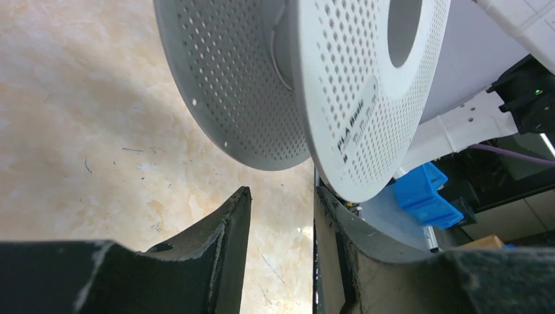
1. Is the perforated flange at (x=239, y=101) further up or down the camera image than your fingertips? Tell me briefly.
The perforated flange at (x=239, y=101) is further up in the camera image.
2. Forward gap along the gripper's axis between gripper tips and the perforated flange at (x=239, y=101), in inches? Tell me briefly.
Roughly 1.5 inches ahead of the tips.
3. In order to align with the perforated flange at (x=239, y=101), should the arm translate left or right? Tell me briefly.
left
